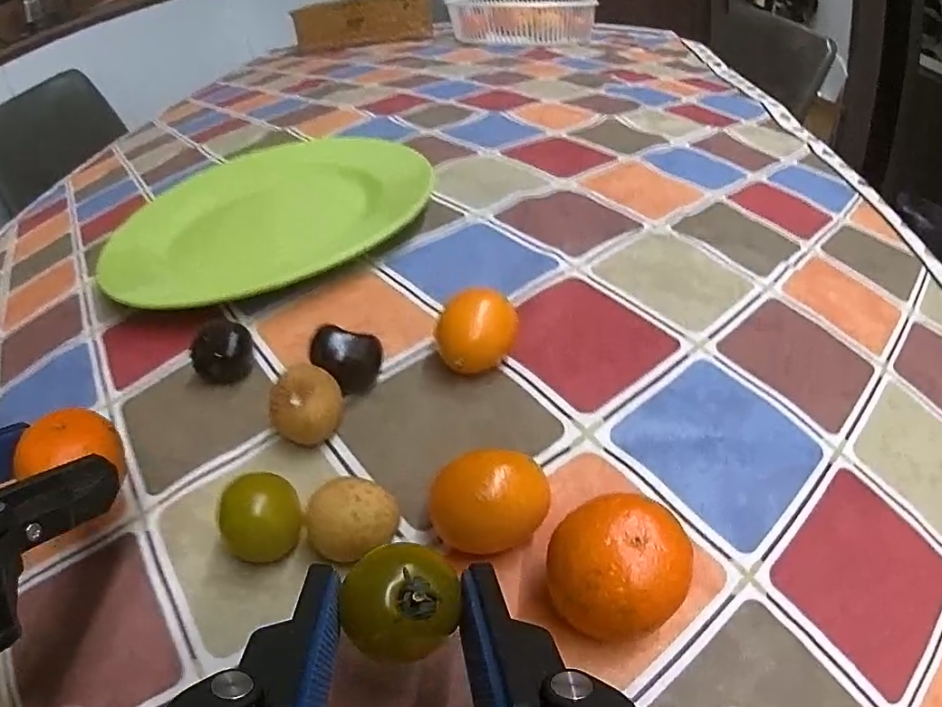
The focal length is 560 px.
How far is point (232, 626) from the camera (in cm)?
16.0
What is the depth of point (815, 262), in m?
0.249
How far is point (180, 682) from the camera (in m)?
0.148
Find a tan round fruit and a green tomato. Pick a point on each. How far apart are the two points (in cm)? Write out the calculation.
Tan round fruit: pixel (352, 518), depth ≈ 15.8 cm
Green tomato: pixel (401, 601), depth ≈ 10.6 cm
Gap in the image plane ≈ 1.6 cm
Depth gap = 15.8 - 10.6 = 5.2 cm
Distance = sqrt(gap in the image plane^2 + depth gap^2) = sqrt(1.6^2 + 5.2^2) = 5.4 cm
